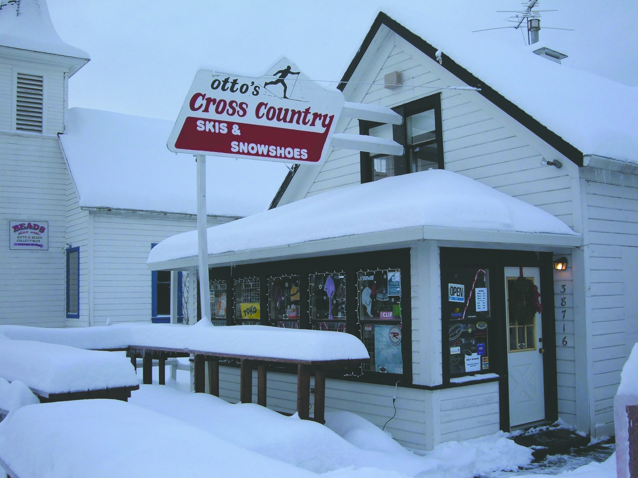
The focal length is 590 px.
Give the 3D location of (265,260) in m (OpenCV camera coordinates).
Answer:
(-0.90, 0.35, 9.89)

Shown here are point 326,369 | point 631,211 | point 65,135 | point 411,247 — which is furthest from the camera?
point 65,135

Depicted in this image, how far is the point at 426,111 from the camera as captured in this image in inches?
394

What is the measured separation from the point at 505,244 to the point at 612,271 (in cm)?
180

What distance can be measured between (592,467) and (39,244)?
14.8 meters

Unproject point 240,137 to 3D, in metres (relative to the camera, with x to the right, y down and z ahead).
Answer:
(-1.10, -1.42, 8.22)

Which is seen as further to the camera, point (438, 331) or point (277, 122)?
point (277, 122)

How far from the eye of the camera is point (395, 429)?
721 centimetres

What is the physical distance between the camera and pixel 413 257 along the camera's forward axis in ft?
23.7

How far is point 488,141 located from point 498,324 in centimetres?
287

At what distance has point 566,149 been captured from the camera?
300 inches

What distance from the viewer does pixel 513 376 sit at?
7676 millimetres

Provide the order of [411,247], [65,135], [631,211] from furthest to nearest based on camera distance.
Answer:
[65,135]
[631,211]
[411,247]

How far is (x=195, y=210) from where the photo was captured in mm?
16891

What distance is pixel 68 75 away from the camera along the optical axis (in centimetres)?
1769

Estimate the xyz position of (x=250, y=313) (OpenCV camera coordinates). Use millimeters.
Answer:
(-1207, 1317, 10414)

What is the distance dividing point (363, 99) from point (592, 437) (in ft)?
22.9

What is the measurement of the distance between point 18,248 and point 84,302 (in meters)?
2.41

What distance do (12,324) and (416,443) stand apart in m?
12.4

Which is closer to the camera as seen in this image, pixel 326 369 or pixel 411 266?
pixel 326 369

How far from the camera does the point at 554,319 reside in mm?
8094

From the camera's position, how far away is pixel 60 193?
16.7 m
